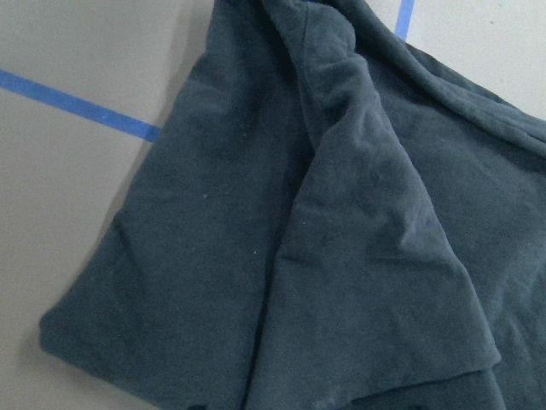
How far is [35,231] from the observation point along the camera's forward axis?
201 millimetres

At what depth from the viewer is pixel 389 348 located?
8.30 inches

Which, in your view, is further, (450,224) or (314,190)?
(450,224)

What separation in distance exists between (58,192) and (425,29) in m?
0.28

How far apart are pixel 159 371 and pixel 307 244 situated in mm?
95

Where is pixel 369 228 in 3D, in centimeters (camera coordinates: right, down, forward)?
(5.0, 1.3, 20.6)

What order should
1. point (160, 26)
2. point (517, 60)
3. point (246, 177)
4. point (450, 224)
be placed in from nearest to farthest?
point (246, 177) < point (160, 26) < point (450, 224) < point (517, 60)

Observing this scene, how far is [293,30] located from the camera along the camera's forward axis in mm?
197

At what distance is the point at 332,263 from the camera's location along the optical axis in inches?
8.21

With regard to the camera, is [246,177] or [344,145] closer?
[344,145]

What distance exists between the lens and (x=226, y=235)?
0.21m

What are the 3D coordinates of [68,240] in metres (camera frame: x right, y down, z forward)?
(-0.106, 0.019, 0.204)

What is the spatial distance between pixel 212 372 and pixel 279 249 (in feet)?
0.23

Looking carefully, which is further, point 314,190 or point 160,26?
point 160,26

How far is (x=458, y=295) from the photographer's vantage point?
0.703ft

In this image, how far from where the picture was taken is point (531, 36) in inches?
12.78

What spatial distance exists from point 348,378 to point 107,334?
0.402 feet

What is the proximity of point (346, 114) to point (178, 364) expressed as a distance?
14.5 cm

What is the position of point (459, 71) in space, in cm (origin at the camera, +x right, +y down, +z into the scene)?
(14.1, -10.0, 29.9)

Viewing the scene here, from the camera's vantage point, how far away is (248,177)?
0.718 feet

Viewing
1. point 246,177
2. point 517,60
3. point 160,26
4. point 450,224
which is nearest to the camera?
point 246,177

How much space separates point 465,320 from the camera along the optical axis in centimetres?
21.2

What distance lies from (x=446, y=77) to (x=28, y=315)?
300mm
